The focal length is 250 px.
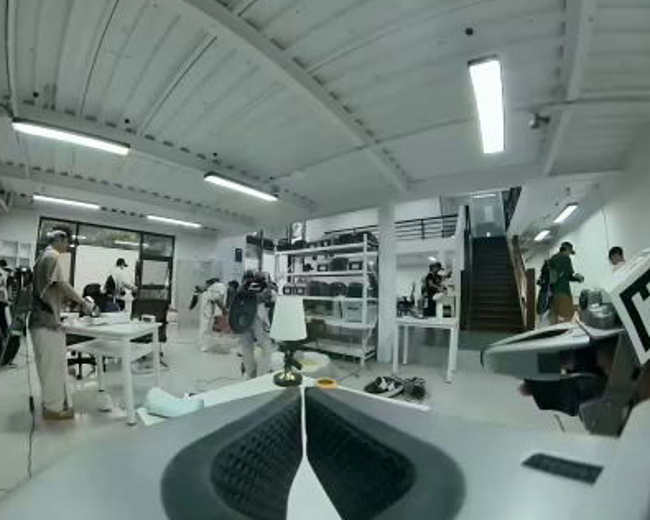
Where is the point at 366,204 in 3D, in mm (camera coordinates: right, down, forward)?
(718, -955, 4267)

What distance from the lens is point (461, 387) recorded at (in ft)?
8.46

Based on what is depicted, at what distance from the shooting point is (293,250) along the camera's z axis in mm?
4503

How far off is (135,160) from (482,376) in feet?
18.27

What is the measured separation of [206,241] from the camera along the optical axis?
5.50 meters

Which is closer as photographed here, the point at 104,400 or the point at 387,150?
the point at 104,400

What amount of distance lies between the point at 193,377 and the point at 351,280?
275.0 centimetres

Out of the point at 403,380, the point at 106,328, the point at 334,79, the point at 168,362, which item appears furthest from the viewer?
the point at 168,362

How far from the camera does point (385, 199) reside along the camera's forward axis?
407.9 cm

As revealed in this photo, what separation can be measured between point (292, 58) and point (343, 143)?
1347 millimetres

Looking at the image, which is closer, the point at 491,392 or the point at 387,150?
the point at 491,392

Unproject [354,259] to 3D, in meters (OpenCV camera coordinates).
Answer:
(0.487, -0.015, 4.069)

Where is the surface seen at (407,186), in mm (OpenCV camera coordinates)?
(1282, -1135, 3743)

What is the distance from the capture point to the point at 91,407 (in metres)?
1.46

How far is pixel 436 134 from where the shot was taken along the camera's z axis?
8.467 feet

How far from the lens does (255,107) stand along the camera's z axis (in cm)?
216.0

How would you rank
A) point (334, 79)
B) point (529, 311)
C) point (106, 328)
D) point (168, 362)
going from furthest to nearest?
point (529, 311) → point (168, 362) → point (334, 79) → point (106, 328)

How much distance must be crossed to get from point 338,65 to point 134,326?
2.76 meters

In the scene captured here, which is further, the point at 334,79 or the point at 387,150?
the point at 387,150

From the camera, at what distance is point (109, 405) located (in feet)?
5.16

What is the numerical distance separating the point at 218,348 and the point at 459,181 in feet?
15.45

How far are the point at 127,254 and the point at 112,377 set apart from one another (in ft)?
11.06

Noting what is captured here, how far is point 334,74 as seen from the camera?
1.80 m
